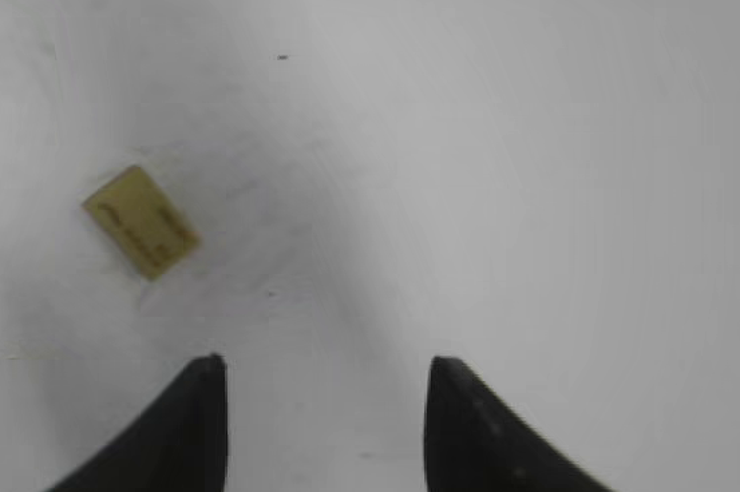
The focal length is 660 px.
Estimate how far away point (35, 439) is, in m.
0.22
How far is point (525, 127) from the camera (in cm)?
25.9
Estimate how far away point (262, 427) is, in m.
0.24
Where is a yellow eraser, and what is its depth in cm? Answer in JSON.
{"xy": [131, 209], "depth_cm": 21.4}
